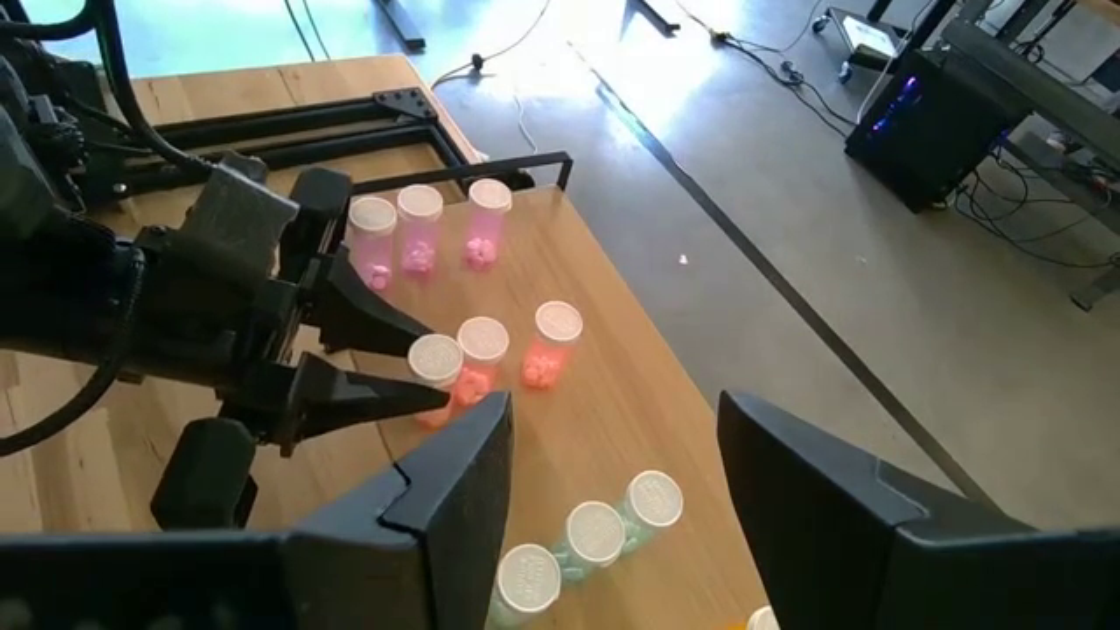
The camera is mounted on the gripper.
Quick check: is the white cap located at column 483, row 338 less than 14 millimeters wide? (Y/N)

N

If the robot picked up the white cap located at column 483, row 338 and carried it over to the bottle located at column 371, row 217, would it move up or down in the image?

up

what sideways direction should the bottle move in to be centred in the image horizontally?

right

